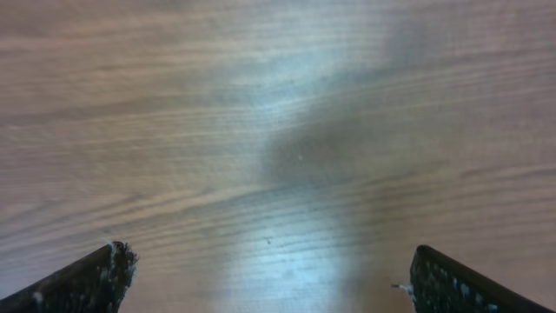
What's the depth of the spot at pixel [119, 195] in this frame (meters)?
0.275 meters

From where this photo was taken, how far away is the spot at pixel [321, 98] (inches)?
9.2 inches

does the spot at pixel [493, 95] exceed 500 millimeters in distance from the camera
no

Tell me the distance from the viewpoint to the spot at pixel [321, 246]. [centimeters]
26.5 centimeters

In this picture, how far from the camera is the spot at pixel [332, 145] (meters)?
0.243 meters

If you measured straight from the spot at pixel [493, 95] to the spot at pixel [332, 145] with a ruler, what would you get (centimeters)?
13.0 centimeters

